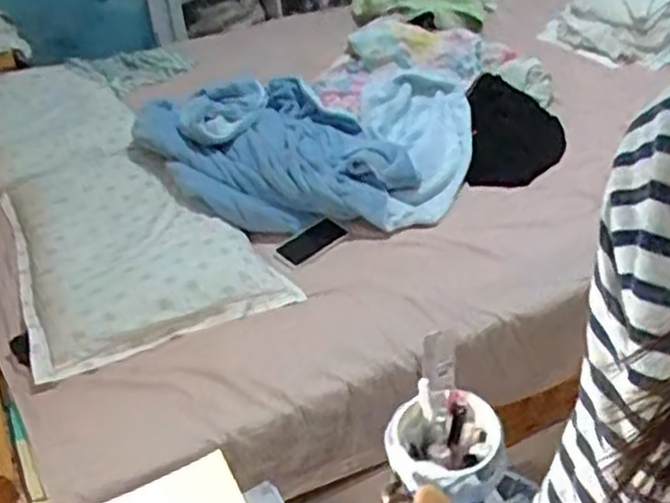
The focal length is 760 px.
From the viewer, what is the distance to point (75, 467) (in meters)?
1.185

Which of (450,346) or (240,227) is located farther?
(240,227)

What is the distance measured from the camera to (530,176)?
1.805m

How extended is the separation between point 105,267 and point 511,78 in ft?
4.044

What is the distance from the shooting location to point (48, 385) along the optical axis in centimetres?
129.8

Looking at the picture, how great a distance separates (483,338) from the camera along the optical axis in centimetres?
144.5

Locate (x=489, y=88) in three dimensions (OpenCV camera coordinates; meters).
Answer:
(0.410, -0.432, 2.012)

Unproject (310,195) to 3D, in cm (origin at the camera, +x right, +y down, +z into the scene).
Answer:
(-5.4, -12.1, 164.5)

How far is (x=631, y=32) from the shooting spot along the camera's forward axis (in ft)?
7.517

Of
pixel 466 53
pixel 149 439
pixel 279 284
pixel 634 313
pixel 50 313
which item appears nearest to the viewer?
pixel 634 313

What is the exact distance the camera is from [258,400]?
1.292 m

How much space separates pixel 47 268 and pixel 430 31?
135.6 cm

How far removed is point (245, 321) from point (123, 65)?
3.878 ft

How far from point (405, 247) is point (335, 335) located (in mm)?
300

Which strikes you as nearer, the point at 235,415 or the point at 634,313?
the point at 634,313

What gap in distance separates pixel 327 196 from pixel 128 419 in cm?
65.0

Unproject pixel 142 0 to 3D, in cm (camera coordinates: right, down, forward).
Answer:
(-54.7, -71.1, 216.0)

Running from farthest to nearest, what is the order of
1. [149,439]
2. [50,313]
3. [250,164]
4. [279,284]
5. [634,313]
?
[250,164] > [279,284] > [50,313] > [149,439] > [634,313]

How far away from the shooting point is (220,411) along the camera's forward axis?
1.257 meters

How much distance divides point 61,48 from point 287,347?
4.382ft

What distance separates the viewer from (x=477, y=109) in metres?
1.927

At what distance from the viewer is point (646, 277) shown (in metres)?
0.242

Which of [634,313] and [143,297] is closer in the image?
[634,313]
